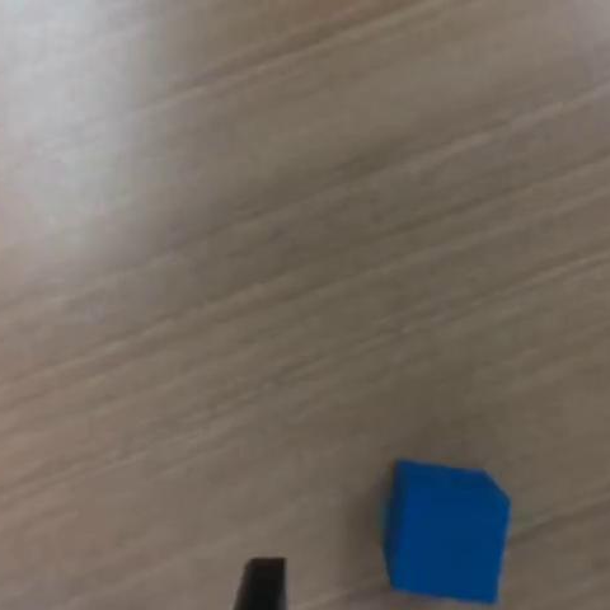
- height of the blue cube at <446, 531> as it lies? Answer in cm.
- I'd say 3.2 cm.
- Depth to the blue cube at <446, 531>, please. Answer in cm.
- Around 18.4 cm.
